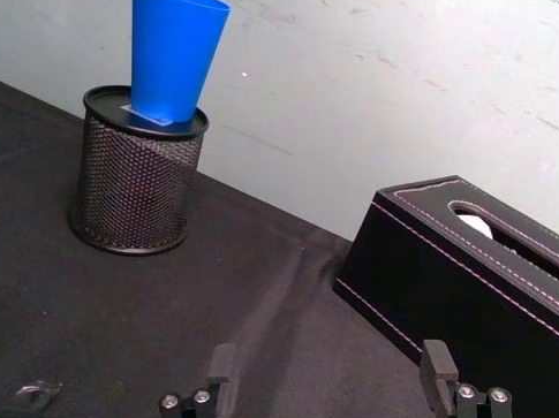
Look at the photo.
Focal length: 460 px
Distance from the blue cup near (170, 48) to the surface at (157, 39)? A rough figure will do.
9 mm

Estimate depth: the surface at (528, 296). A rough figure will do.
252 mm

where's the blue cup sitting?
on the upside-down mesh holder

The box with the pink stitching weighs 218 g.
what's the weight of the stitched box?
The stitched box weighs 218 g.

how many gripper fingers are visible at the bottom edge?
There are two gripper fingers visible.

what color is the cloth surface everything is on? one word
black

